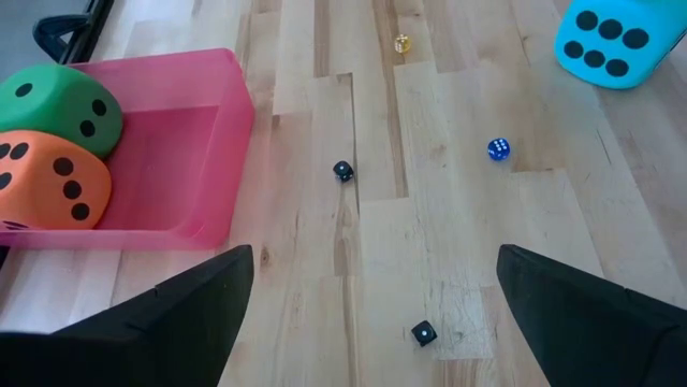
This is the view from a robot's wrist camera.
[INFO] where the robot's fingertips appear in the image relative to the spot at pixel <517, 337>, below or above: Above.
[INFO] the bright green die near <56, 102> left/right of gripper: Left.
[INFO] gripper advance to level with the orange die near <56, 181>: 7.4 inches.
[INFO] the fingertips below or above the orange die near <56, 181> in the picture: Below.
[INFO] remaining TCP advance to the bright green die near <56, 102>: 9.2 inches.
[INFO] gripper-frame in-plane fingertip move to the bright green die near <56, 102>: 11.1 inches left and 1.1 inches up.
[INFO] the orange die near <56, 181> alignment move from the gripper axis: 10.3 inches left and 1.3 inches down.
